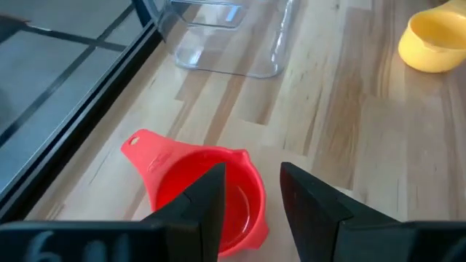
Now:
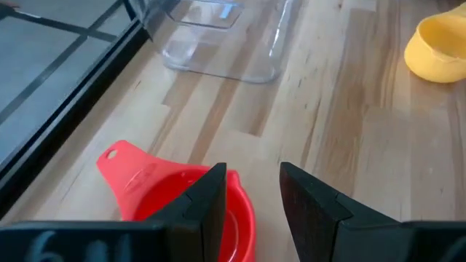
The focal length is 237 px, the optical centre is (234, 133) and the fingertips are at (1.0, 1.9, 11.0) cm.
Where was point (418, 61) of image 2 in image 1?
[411, 53]
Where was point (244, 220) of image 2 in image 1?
[254, 195]
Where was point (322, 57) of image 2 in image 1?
[321, 53]
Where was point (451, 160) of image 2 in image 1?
[445, 142]
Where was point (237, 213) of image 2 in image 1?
[247, 190]
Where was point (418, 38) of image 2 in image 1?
[410, 33]
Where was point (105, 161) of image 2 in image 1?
[128, 146]
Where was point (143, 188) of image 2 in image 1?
[164, 167]
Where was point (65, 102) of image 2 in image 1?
[84, 105]
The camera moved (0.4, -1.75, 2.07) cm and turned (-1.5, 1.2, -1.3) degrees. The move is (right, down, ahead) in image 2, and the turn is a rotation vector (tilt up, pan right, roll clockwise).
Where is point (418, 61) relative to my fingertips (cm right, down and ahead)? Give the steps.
In image 1: (411, 53)
Lens distortion: small
Without the rotation = (411, 53) rotated by (1.5, -1.2, 1.3) degrees = (407, 51)
Shift in x = 407 - 418 = -11 px
Pixels from centre = 407 - 234 = 173 px
Depth = (focal length · move right - pixels from centre · move ahead) / shift = (237 · 0.4 - 173 · 2.07) / (-11) = (94.8 - 358.11) / (-11) = -263.31 / (-11) = 23.9 cm
Right of the camera ≈ 18.8 cm
Down from the camera ≈ -7.3 cm
From the fingertips = (right, down, depth) - fingertips = (18.8, -7.3, 23.9) - (1.0, 1.9, 11.0) = (17.8, -9.2, 12.9) cm
Between the fingers? no
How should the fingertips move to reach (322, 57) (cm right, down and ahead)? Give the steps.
In image 1: (321, 53)
Lens distortion: small
Without the rotation = (321, 53) rotated by (1.5, -1.2, 1.3) degrees = (318, 49)
Shift in y = 49 - 57 = -8 px, too small to triangulate
Depth by eye ≈ 28.3 cm
Right of the camera ≈ 10.6 cm
Down from the camera ≈ -9.2 cm
From the fingertips = (right, down, depth) - fingertips = (10.6, -9.2, 28.3) - (1.0, 1.9, 11.0) = (9.6, -11.1, 17.3) cm
Between the fingers? no
